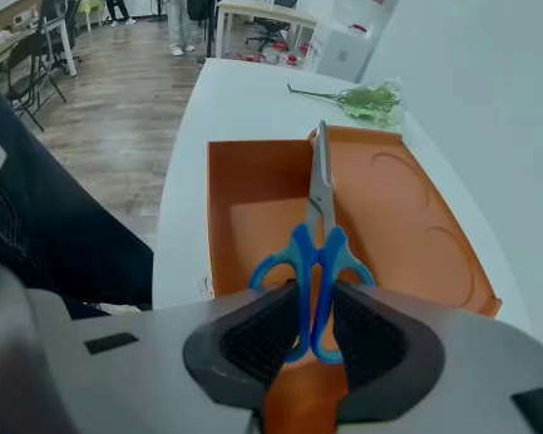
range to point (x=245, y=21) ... 2.999 m
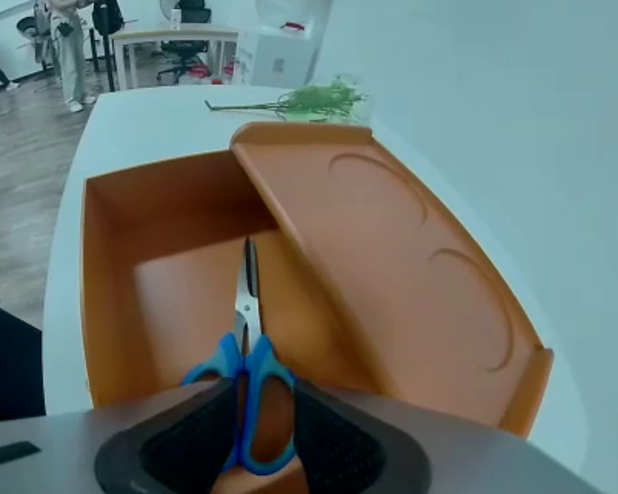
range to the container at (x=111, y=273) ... 0.120 m
